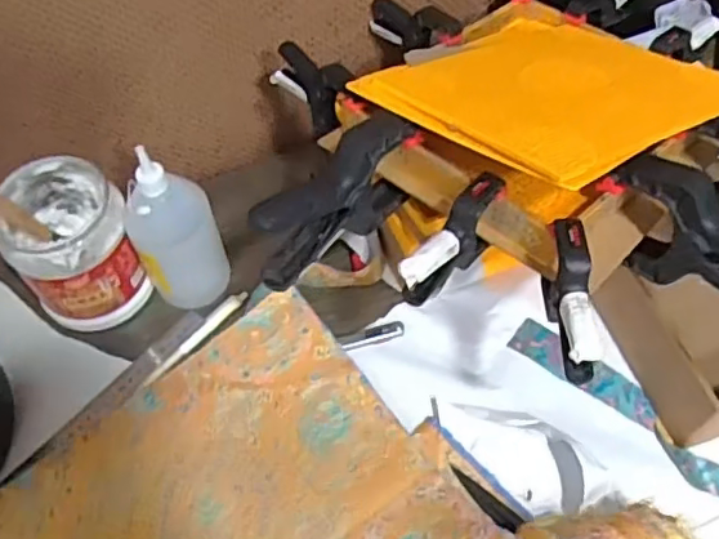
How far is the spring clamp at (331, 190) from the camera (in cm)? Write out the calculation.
Edge pixels: (261, 277), (415, 128)
Real size ≈ 16.5 cm
Size in pixels = √((415 − 261)² + (277 − 128)²) = 214 px
Focal length ≈ 720 px
Distance = focal length × real size / size in pixels = 720 × 16.5 / 214 = 55.5 cm
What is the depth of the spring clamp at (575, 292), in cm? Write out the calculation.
Edge pixels: (559, 218), (580, 385)
Real size ≈ 11.1 cm
Size in pixels = √((580 − 559)² + (385 − 218)²) = 168 px
Distance = focal length × real size / size in pixels = 720 × 11.1 / 168 = 47.6 cm
